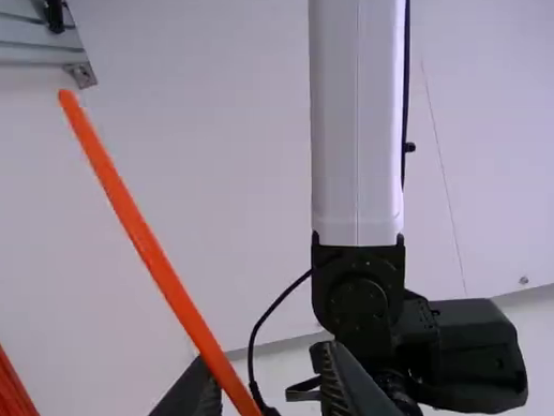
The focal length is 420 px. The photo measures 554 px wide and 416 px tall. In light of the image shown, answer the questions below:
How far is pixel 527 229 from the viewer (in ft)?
2.609

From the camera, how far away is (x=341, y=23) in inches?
8.93

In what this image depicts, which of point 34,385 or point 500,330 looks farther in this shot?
point 34,385

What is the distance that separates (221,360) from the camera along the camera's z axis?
90 mm

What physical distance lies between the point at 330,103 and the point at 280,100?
532 millimetres

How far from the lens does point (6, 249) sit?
0.514 m

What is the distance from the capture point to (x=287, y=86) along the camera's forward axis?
2.442 ft

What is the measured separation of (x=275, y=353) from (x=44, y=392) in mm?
505

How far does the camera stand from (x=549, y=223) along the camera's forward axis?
0.789m

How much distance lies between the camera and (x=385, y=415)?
0.062m

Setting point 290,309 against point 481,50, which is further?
point 290,309

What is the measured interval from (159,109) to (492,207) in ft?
2.113

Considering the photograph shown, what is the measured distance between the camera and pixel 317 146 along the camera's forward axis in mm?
248

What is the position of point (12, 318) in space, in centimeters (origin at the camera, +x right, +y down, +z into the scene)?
(-31.9, 13.4, 49.6)

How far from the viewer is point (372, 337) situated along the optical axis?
262 millimetres

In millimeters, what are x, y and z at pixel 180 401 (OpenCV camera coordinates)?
(-16, 31, 67)

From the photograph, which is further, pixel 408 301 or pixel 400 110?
pixel 408 301

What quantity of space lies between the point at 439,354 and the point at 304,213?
55.4 centimetres

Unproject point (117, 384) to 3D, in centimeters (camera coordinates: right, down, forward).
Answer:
(-25.6, 28.2, 66.1)

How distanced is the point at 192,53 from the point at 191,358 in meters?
0.648

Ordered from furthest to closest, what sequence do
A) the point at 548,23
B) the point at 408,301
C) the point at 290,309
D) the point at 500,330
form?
the point at 290,309, the point at 548,23, the point at 408,301, the point at 500,330

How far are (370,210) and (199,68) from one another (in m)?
0.587

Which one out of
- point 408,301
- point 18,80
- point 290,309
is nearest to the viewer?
point 408,301
